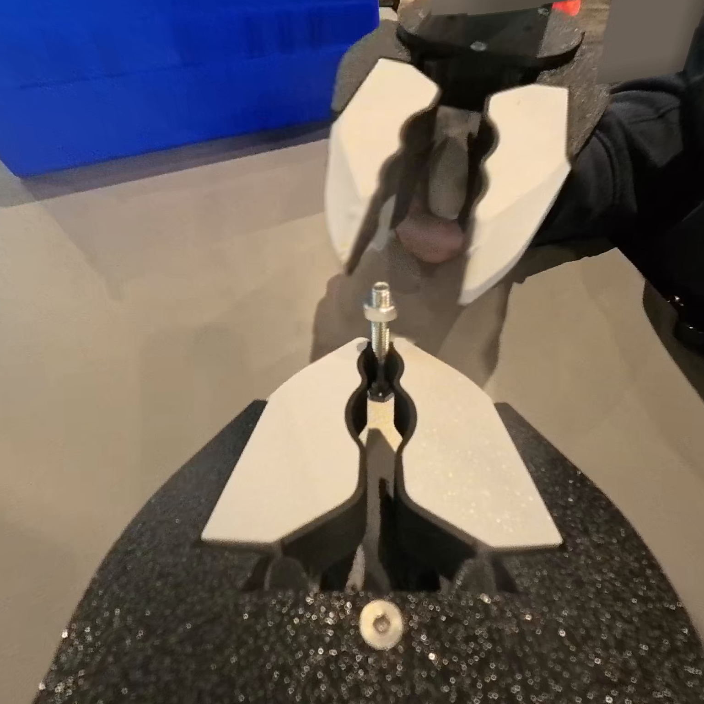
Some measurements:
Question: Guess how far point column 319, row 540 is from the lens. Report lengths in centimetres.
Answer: It's about 6.6 cm away.

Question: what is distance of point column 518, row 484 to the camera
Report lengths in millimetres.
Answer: Somewhere near 70 mm.

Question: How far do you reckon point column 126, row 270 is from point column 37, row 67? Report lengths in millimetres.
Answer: Estimated: 129 mm.

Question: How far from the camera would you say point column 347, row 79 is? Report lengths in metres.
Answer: It's about 0.145 m away.

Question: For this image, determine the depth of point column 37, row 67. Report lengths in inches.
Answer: It's about 9.5 in away.

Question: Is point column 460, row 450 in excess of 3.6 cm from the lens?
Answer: Yes.

